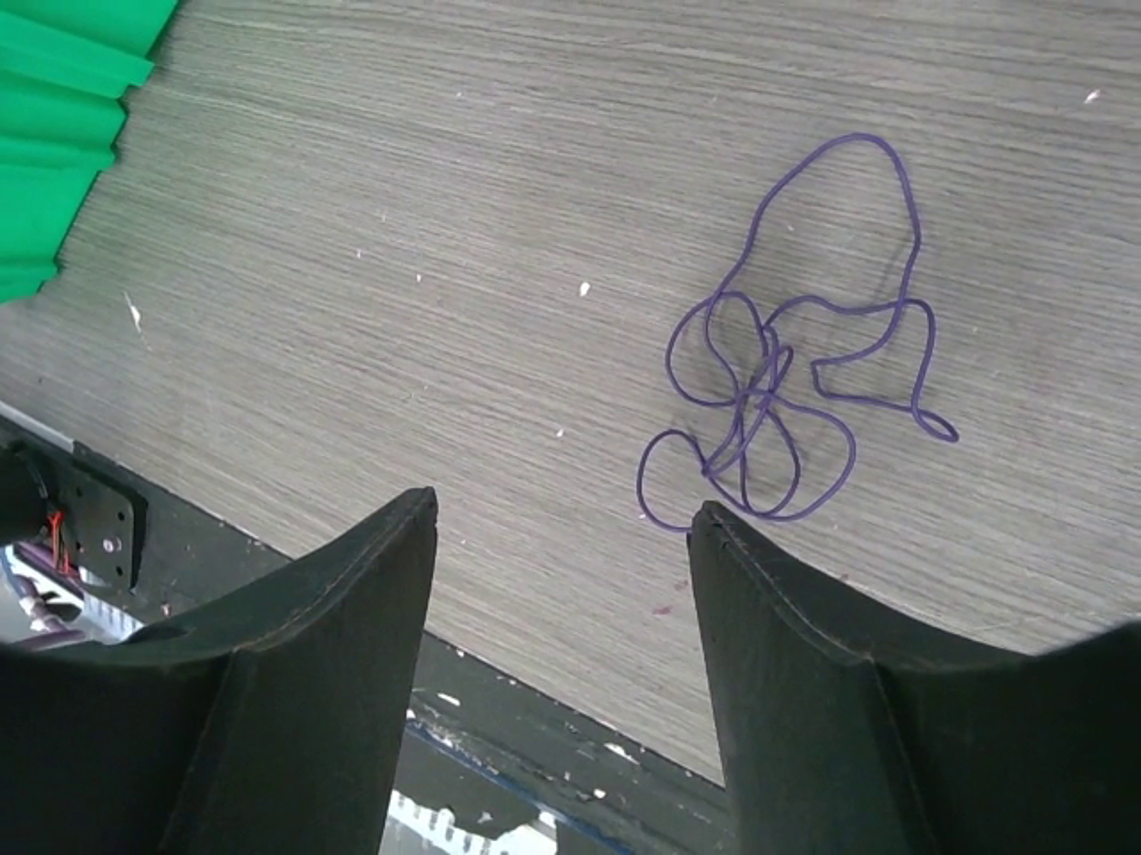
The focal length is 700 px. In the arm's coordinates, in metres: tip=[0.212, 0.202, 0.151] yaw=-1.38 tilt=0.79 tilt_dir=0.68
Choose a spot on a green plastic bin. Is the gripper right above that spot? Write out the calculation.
Green plastic bin: pixel (73, 54)
Going straight down, the gripper lands at: (716, 411)
Gap right in the picture ≈ -0.280 m
Gap up in the picture ≈ 0.147 m
Picture right, in the arm's axes = (cos(yaw), sin(yaw)) = (cos(-1.38), sin(-1.38)) = (0.190, -0.982)
Picture up, in the arm's axes = (-sin(yaw), cos(yaw)) = (0.982, 0.190)
Move = gap right × picture right + gap up × picture up = -0.280 × (0.190, -0.982) + 0.147 × (0.982, 0.190) = (0.091, 0.303) m
New position = tip + move = (0.212, 0.202) + (0.091, 0.303) = (0.303, 0.505) m
Length of the move = √(0.091² + 0.303²) = 0.316 m
Lined up (within 0.02 m)? 0.316 ≥ 0.02, so no
